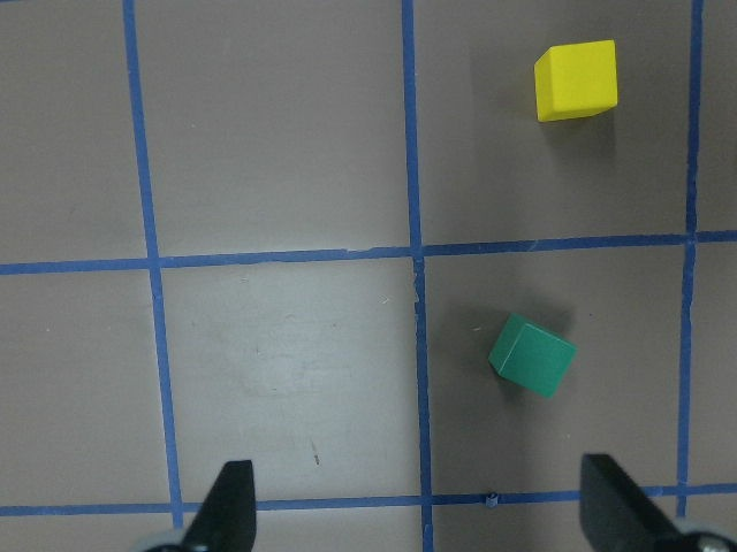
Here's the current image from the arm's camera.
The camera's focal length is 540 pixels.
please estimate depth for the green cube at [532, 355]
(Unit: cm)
44.1 cm
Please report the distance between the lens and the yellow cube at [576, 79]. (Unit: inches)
16.3 in
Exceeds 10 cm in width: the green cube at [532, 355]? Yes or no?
No
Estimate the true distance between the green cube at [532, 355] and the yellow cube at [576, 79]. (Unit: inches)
8.6 in
